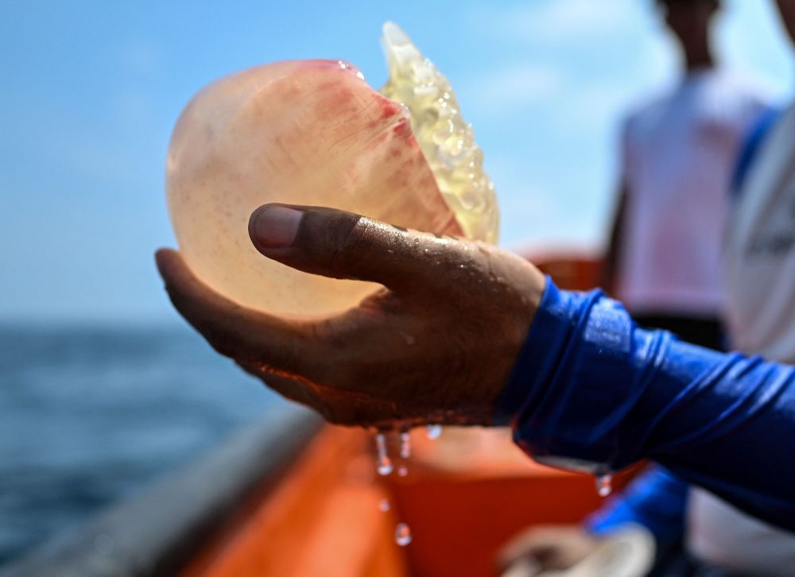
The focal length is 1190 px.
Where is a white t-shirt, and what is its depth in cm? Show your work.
Position in the image: (681, 193)
Edge pixels: (657, 312), (705, 71)
Size in pixels = √((705 - 657)² + (312 - 71)²) = 246 px
True size ≈ 55.0 cm
Distance from the camera = focal length · true size / size in pixels = 1190 · 55.0 / 246 = 266.1 cm
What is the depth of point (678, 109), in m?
2.646
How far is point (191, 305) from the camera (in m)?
0.936
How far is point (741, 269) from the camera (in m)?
1.507
